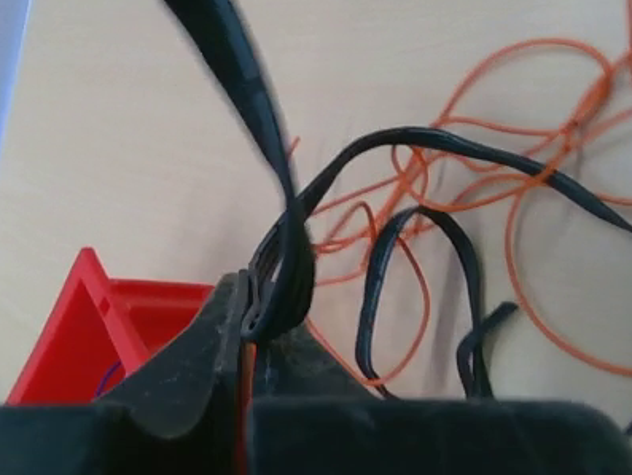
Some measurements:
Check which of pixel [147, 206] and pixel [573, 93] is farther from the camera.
pixel [147, 206]

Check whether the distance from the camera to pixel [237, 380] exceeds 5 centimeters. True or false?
true

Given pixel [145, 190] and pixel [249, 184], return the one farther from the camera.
pixel [145, 190]

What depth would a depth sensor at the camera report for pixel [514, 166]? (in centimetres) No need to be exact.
22 centimeters

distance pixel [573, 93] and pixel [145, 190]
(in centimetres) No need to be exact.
25 centimeters

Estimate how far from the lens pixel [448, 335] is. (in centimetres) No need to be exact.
23 centimeters

